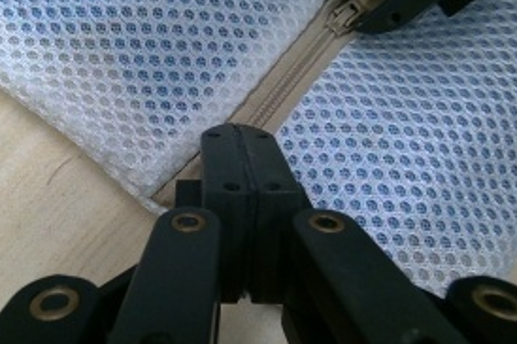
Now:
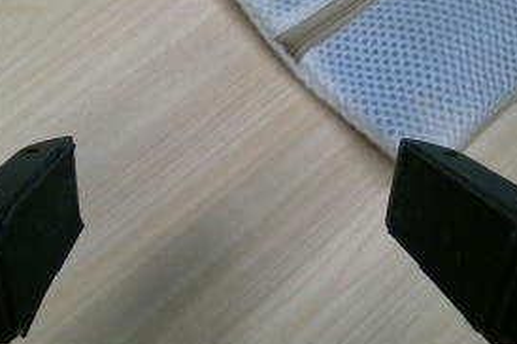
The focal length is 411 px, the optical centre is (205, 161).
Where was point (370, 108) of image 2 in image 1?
hidden
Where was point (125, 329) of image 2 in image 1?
out of view
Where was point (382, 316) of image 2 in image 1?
out of view
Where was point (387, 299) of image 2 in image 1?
out of view
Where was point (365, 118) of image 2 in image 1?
hidden
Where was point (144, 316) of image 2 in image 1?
out of view
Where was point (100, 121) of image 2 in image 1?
out of view
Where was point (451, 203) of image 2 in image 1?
on the gripper
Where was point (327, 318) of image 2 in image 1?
out of view
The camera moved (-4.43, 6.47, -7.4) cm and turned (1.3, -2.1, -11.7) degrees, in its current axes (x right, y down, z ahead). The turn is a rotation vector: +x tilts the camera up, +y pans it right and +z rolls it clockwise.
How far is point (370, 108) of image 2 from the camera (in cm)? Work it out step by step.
Match in image 1: hidden, so can't triangulate
Depth ≈ 17.5 cm
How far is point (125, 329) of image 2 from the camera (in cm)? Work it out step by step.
Match in image 1: out of view, so can't triangulate
Depth ≈ 14.6 cm
